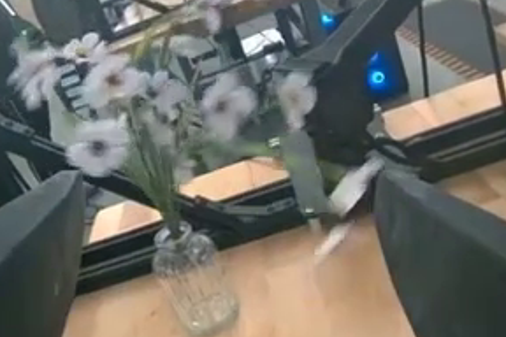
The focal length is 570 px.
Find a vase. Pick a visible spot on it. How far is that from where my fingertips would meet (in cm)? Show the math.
Where the fingertips would meet: pixel (242, 200), depth: about 10.9 cm
Vase: pixel (190, 274), depth: about 52.3 cm
Forward = object depth - fingertip depth = 52.3 - 10.9 = 41.4 cm
Right of the fingertips: about -0.8 cm
Down from the fingertips: about 13.9 cm
Straight-line distance = sqrt(forward^2 + right^2 + down^2) = sqrt(41.4^2 + (-0.8)^2 + 13.9^2) = 43.7 cm
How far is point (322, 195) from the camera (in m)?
0.604
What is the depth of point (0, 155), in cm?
59.5
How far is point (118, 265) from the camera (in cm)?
65.8
